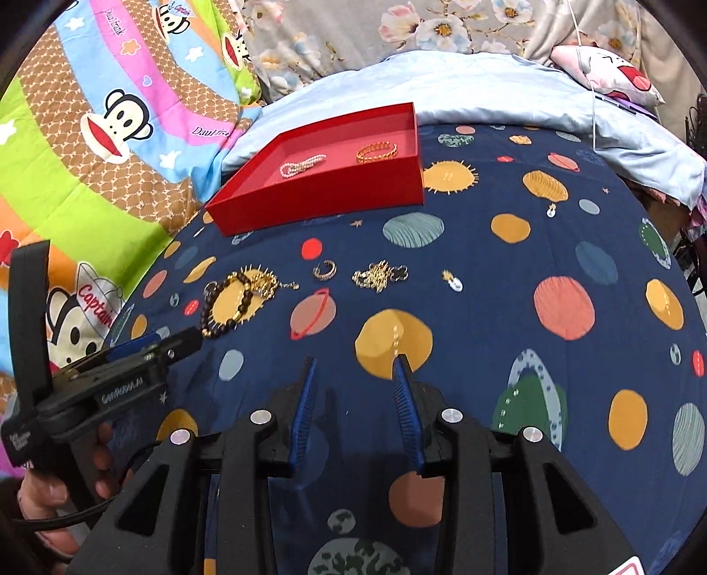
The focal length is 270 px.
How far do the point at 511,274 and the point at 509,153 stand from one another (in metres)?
0.214

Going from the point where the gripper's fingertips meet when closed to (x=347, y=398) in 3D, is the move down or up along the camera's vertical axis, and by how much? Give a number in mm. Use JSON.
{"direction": "down", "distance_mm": 20}

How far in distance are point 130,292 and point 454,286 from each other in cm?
45.8

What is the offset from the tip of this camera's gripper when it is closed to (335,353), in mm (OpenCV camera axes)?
(-13, -2, 39)

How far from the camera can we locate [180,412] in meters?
0.168

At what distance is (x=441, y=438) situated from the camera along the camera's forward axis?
71mm

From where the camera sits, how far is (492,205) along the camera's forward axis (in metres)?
0.212

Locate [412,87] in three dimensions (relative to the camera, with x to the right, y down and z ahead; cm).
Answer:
(13.4, -48.9, 49.1)

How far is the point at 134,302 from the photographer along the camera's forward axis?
302mm

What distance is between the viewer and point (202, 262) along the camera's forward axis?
294 mm

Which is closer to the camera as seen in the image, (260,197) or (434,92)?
(260,197)

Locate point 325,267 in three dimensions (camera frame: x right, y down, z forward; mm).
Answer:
(-24, -25, 219)

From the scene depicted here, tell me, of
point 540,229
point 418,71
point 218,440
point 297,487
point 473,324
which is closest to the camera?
point 218,440

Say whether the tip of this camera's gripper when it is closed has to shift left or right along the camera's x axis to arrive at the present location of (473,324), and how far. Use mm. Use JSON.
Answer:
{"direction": "right", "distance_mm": 69}

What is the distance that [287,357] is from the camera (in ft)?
0.578

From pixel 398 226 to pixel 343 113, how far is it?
1.234ft

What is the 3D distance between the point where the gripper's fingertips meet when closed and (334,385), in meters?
0.032

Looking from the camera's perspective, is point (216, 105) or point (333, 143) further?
point (216, 105)

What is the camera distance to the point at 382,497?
4.21 inches

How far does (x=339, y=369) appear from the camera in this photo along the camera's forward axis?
160 millimetres

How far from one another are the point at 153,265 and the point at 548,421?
509mm

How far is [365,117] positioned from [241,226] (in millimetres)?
268

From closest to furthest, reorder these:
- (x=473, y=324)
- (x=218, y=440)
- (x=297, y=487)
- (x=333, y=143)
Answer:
1. (x=218, y=440)
2. (x=297, y=487)
3. (x=473, y=324)
4. (x=333, y=143)

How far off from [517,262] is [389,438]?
14.3 centimetres

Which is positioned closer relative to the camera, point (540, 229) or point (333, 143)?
point (540, 229)

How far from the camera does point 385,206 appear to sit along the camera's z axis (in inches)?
9.57

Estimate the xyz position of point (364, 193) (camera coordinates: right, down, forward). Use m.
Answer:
(0.008, -0.093, 0.235)
